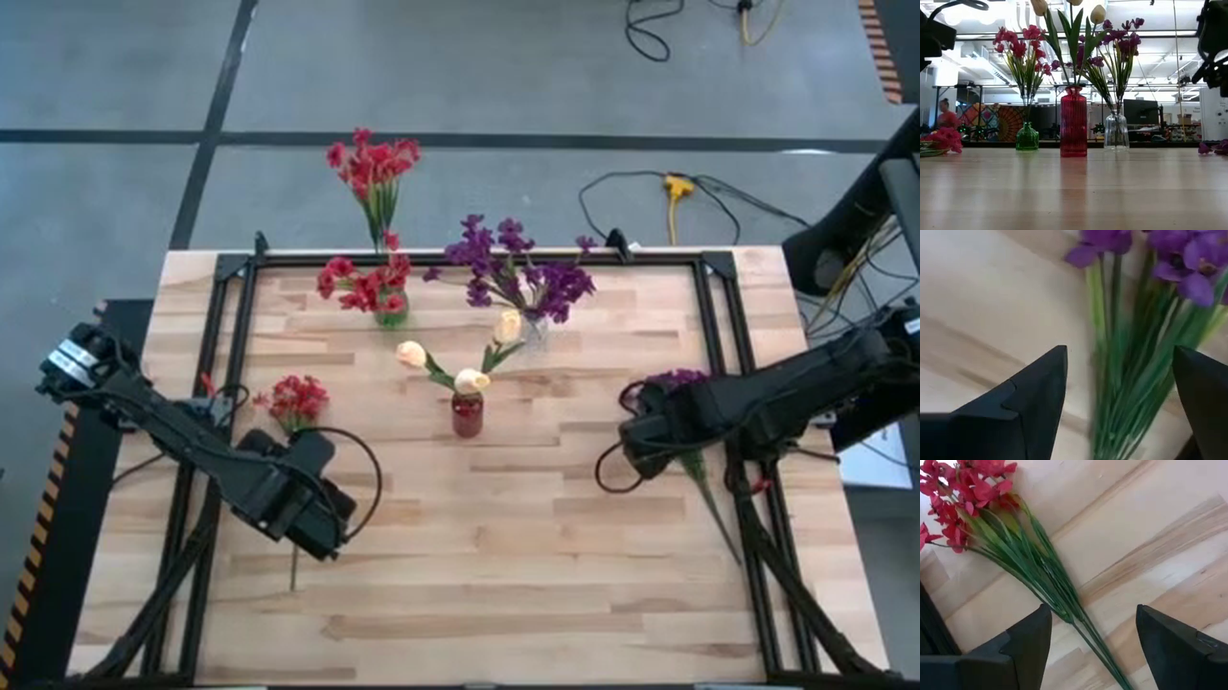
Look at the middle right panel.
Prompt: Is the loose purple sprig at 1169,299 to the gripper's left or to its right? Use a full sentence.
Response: The side of the gripper that the loose purple sprig at 1169,299 is on is the right.

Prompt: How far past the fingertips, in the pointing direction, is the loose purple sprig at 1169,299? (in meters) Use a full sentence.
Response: Depth-wise, along the approach, the loose purple sprig at 1169,299 lies in front of the fingers by 0.04 m.

